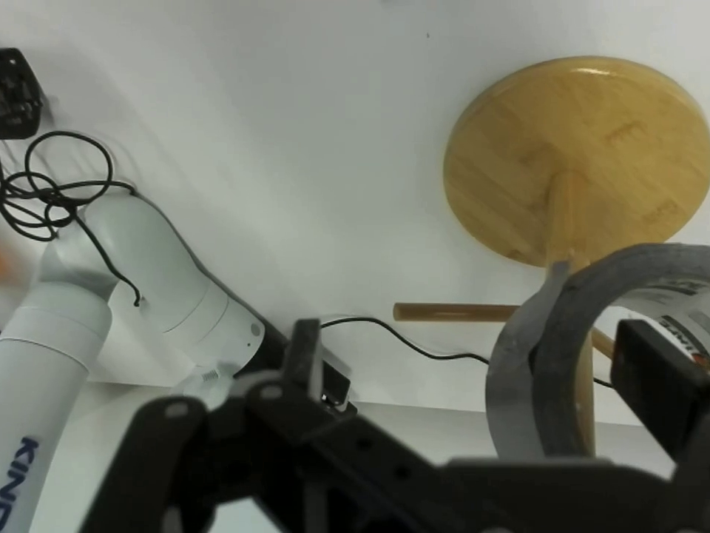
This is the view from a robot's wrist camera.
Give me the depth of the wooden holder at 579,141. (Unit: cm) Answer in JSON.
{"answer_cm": 32.0}
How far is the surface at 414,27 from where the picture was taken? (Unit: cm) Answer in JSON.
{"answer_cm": 31.7}
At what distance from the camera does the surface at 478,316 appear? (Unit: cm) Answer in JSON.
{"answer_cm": 29.5}
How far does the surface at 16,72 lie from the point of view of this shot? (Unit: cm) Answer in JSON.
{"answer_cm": 41.3}
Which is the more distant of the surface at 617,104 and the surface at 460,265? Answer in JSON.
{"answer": "surface at 460,265"}
